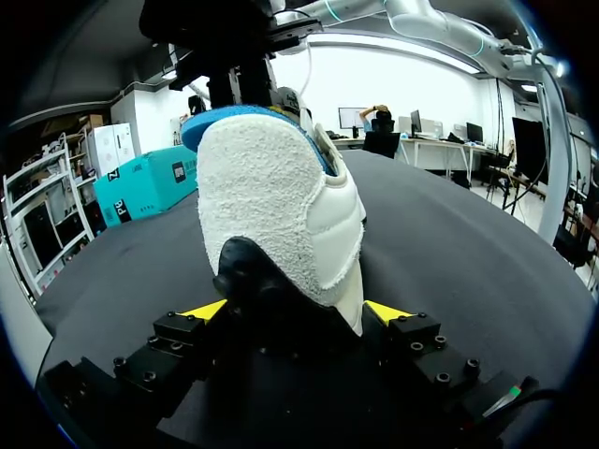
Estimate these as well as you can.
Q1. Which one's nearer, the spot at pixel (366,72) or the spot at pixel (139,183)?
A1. The spot at pixel (139,183)

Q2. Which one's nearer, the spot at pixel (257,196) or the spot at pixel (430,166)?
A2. The spot at pixel (257,196)

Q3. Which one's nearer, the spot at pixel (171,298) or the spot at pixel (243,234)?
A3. The spot at pixel (243,234)

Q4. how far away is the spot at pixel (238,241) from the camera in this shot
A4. 0.067 m

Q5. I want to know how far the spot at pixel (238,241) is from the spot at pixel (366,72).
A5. 3.684 m

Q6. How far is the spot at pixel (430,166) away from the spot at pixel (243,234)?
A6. 4.153 m

